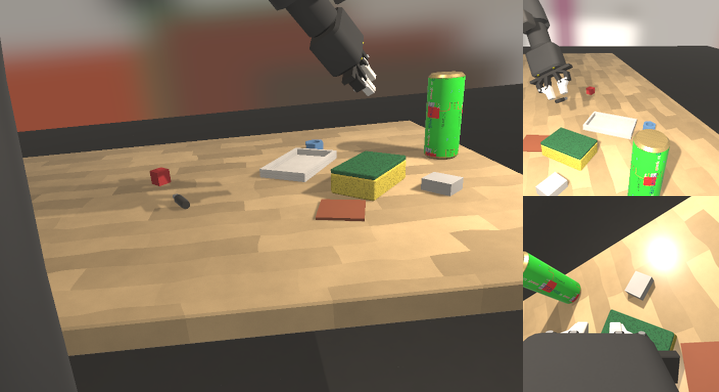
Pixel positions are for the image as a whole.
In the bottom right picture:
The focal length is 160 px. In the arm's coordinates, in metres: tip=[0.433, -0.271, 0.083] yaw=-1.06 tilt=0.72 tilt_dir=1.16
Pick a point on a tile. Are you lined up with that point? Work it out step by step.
Tile: at (711, 368)
Where the gripper would land, going straight down: (640, 339)
Gap right in the image ≈ 0.079 m
Gap up in the image ≈ -0.035 m
Image right, in the arm's axes = (cos(yaw), sin(yaw)) = (cos(-1.06), sin(-1.06)) = (0.489, -0.872)
Image up, in the arm's axes = (-sin(yaw), cos(yaw)) = (0.872, 0.489)
Move = gap right × image right + gap up × image up = 0.079 × (0.489, -0.872) + (-0.035) × (0.872, 0.489) = (0.008, -0.086) m
New position = tip + move = (0.433, -0.271) + (0.008, -0.086) = (0.441, -0.357) m
Length of the move = √(0.008² + (-0.086)²) = 0.086 m
Lined up (within 0.02 m)? 0.086 ≥ 0.02, so no
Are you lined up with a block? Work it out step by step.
Block: at (639, 285)
Where the gripper would land, going straight down: (640, 339)
Gap right in the image ≈ -0.003 m
Gap up in the image ≈ 0.089 m
Image right, in the arm's axes = (cos(yaw), sin(yaw)) = (cos(-1.06), sin(-1.06)) = (0.489, -0.872)
Image up, in the arm's axes = (-sin(yaw), cos(yaw)) = (0.872, 0.489)
Move = gap right × image right + gap up × image up = -0.003 × (0.489, -0.872) + 0.089 × (0.872, 0.489) = (0.076, 0.046) m
New position = tip + move = (0.433, -0.271) + (0.076, 0.046) = (0.509, -0.225) m
Length of the move = √(0.076² + 0.046²) = 0.089 m
Lined up (within 0.02 m)? 0.089 ≥ 0.02, so no
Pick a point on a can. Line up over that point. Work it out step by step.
Can: at (541, 278)
Where the gripper would land, going straight down: (640, 339)
Gap right in the image ≈ -0.142 m
Gap up in the image ≈ 0.094 m
Image right, in the arm's axes = (cos(yaw), sin(yaw)) = (cos(-1.06), sin(-1.06)) = (0.489, -0.872)
Image up, in the arm's axes = (-sin(yaw), cos(yaw)) = (0.872, 0.489)
Move = gap right × image right + gap up × image up = -0.142 × (0.489, -0.872) + 0.094 × (0.872, 0.489) = (0.013, 0.170) m
New position = tip + move = (0.433, -0.271) + (0.013, 0.170) = (0.446, -0.101) m
Length of the move = √(0.013² + 0.170²) = 0.170 m
Already lined up (within 0.02 m)? 0.170 ≥ 0.02, so no
